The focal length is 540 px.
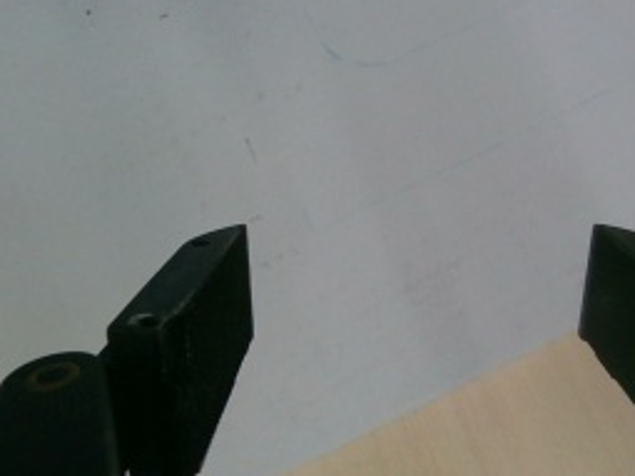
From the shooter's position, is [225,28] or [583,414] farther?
[583,414]

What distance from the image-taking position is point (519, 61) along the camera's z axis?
12.61 inches

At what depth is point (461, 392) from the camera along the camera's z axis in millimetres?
341

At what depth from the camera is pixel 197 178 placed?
0.319m

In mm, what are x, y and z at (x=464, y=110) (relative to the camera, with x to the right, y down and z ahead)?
(89, -77, 321)

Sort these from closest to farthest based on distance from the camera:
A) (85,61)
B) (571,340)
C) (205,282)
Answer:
(205,282) → (85,61) → (571,340)

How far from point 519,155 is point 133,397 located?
299 millimetres

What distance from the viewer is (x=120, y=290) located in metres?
0.320

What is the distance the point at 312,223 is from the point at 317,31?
0.113 meters

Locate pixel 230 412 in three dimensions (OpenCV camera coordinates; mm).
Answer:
(-50, 102, 324)

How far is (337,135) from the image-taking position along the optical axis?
1.049 feet

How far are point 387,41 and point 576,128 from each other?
0.129 meters

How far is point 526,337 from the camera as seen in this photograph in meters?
0.327

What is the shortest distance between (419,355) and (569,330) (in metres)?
0.097

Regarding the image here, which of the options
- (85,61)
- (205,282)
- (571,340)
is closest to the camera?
(205,282)

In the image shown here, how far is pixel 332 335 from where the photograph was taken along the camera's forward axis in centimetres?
32.4

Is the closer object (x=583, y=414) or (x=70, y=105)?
(x=70, y=105)

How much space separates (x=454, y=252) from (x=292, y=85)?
0.138 meters

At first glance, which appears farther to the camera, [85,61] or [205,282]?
[85,61]

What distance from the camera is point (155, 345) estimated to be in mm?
69

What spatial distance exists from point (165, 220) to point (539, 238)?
22.4 centimetres

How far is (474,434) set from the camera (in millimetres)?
343

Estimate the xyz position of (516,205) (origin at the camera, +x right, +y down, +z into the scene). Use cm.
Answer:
(12.3, -2.0, 32.3)
